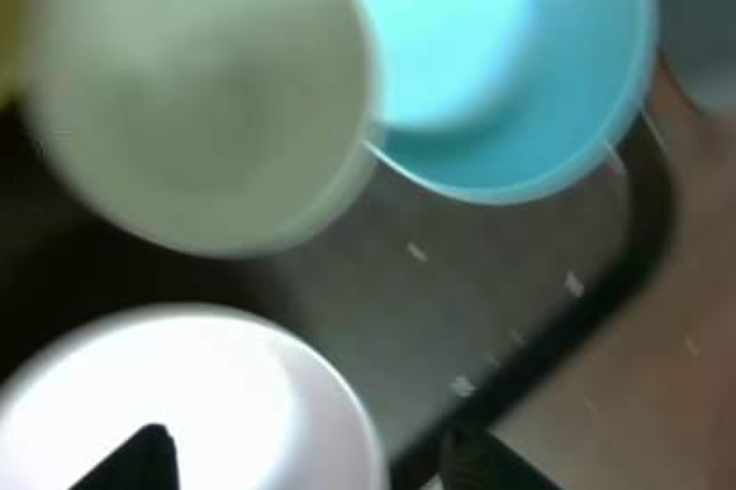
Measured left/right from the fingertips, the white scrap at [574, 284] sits 5 in right.
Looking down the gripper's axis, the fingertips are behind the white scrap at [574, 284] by 6 in.
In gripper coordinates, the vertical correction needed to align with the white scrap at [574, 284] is 2 in down.
